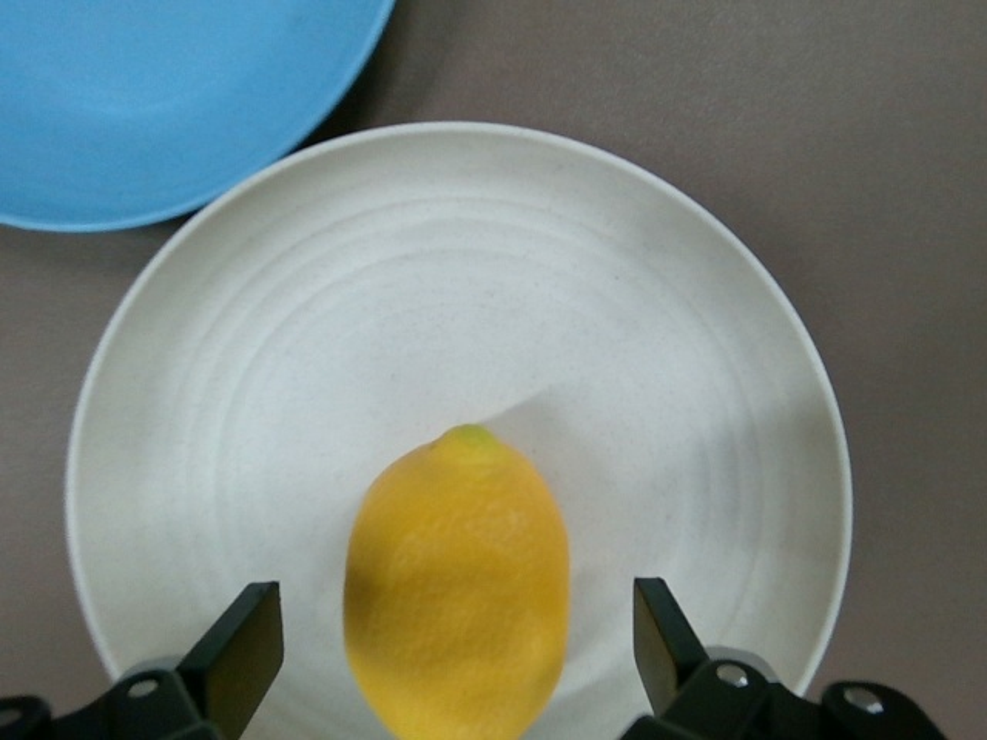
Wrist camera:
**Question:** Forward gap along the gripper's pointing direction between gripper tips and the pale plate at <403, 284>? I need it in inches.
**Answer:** About 1.2 inches

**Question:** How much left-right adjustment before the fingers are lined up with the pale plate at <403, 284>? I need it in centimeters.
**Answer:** Left by 1.8 centimeters

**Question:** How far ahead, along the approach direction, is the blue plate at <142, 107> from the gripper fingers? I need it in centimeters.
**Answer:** About 3.1 centimeters

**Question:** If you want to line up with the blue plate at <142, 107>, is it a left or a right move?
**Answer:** Left

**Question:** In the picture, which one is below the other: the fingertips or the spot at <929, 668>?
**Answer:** The spot at <929, 668>

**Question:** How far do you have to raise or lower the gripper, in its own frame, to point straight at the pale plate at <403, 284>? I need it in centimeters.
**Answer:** Up by 8.4 centimeters

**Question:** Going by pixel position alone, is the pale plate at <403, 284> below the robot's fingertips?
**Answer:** No

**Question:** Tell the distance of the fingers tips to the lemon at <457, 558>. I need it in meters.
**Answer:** About 0.019 meters

